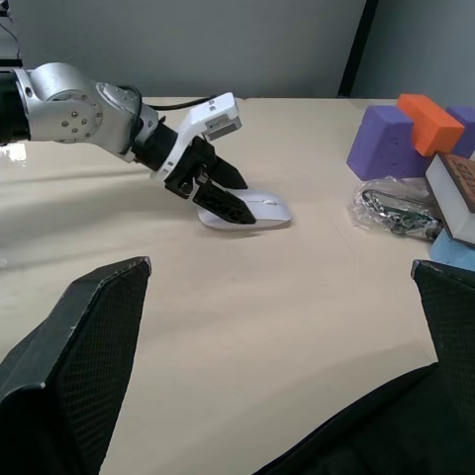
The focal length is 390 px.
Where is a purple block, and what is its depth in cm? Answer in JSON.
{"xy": [383, 152], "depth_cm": 54.3}
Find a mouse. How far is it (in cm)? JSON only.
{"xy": [271, 213], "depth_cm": 45.7}
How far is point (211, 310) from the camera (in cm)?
34.7
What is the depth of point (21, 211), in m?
0.39
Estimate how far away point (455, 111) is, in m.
0.56
